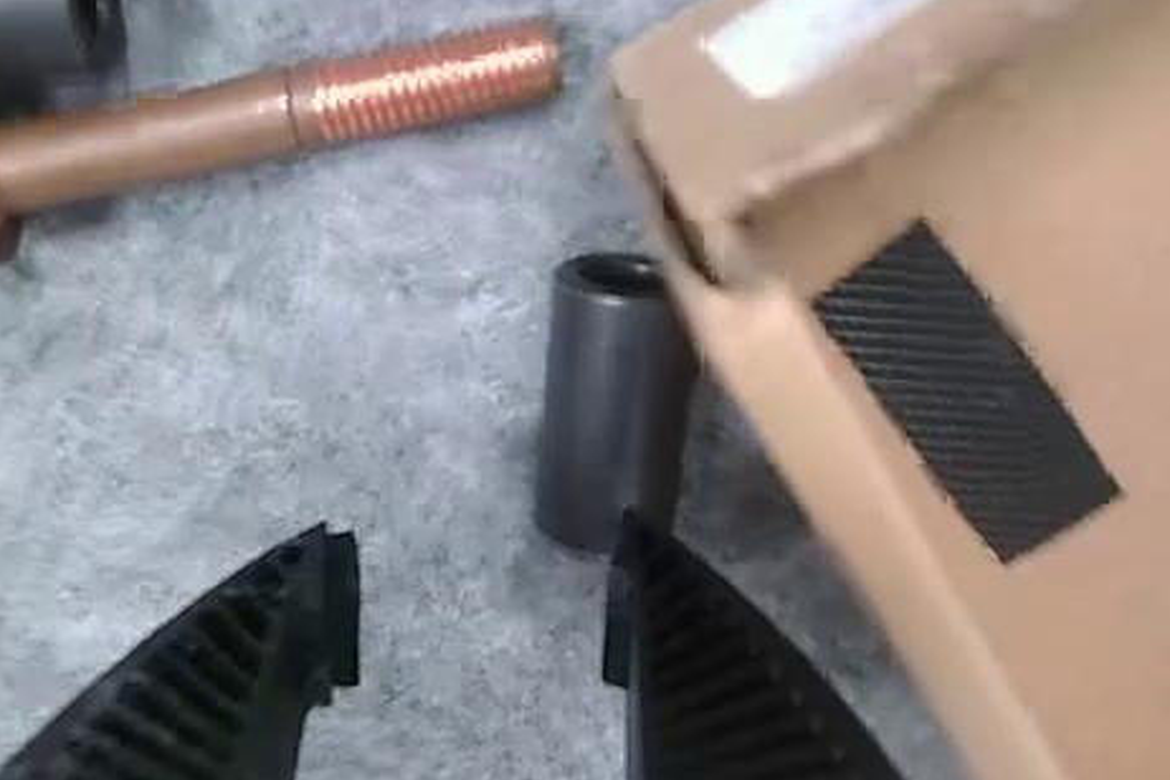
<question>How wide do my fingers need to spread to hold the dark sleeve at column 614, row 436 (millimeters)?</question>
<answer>approximately 17 mm</answer>
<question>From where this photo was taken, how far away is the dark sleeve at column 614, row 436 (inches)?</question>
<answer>approximately 5.2 in</answer>
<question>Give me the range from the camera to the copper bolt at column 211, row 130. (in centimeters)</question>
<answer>approximately 12.3 cm</answer>
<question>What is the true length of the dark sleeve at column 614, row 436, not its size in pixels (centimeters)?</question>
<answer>approximately 3.6 cm</answer>
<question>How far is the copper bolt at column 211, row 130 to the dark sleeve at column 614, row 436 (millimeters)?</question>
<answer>approximately 56 mm</answer>
